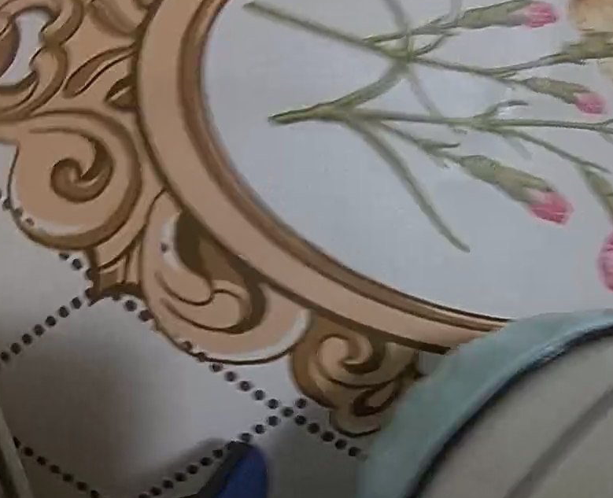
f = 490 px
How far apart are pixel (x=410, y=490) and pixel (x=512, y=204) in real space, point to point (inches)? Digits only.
3.8
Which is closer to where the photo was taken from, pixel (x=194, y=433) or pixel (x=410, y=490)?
pixel (x=410, y=490)
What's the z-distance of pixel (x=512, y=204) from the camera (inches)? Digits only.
5.4
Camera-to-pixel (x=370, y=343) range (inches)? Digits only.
5.2
